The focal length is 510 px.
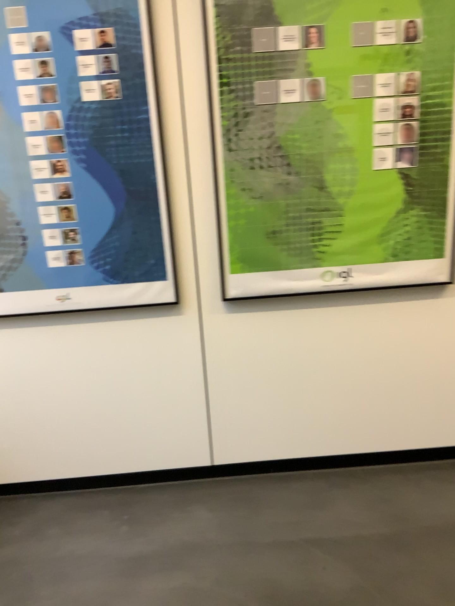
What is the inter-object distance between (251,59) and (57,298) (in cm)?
114

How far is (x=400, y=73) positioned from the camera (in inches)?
69.8

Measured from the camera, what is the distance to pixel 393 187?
6.20ft

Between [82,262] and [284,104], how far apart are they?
3.10 feet

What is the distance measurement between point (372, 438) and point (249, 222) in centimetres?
111

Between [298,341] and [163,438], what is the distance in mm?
725

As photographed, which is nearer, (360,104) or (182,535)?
(360,104)

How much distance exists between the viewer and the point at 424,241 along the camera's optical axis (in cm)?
196

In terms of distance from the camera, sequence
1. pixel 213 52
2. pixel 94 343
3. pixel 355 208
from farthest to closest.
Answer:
pixel 94 343 → pixel 355 208 → pixel 213 52

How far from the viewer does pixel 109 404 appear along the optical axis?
2141 mm

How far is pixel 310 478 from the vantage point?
7.32 feet

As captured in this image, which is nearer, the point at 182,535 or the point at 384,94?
the point at 384,94

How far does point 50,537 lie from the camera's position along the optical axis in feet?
6.47

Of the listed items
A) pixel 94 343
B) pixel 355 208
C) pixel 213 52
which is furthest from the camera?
pixel 94 343

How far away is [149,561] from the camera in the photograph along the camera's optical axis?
183 cm

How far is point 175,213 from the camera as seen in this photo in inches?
75.1

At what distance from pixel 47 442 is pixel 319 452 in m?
1.19

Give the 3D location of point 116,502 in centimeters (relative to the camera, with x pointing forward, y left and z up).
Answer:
(215, 47, -87)

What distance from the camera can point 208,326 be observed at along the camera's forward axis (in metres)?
2.06

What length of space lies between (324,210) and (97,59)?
0.96 m

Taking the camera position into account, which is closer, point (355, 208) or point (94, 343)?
point (355, 208)

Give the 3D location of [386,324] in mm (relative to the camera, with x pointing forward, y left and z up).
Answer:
(2082, -657, -115)

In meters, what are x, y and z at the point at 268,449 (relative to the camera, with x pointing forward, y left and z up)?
(2.24, -0.18, -0.68)
